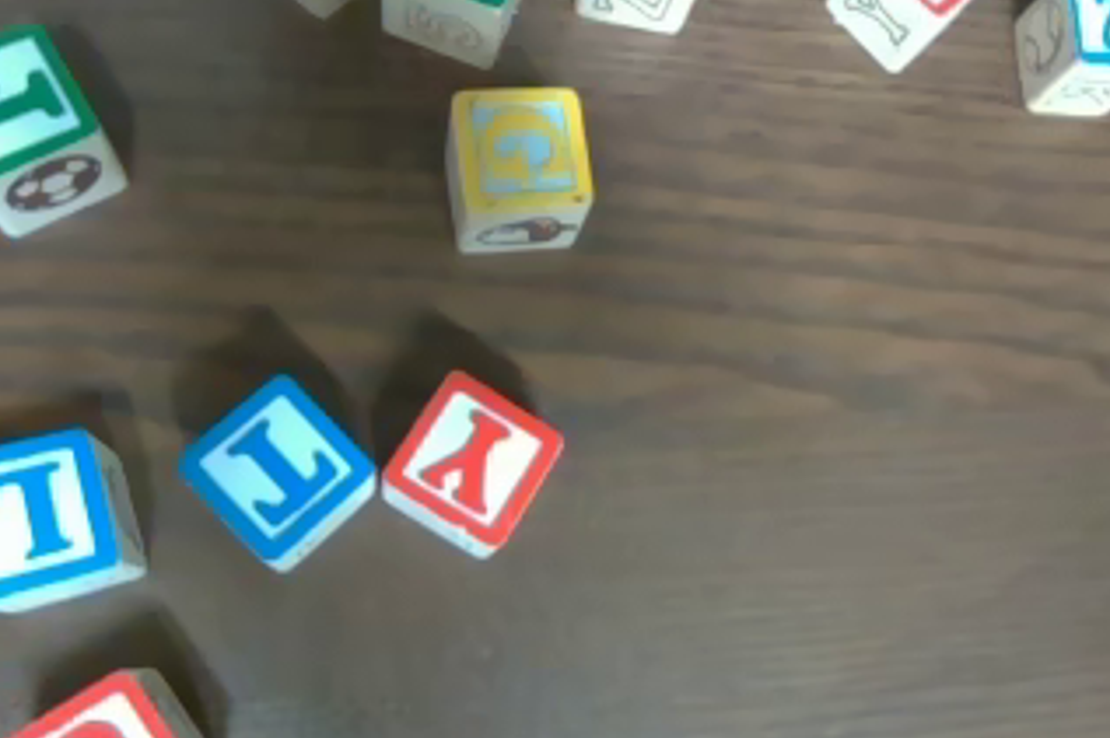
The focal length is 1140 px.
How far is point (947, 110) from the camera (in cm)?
33.3
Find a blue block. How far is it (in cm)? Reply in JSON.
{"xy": [278, 466], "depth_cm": 24.0}
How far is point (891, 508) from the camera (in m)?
0.305
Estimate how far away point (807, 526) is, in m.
0.298
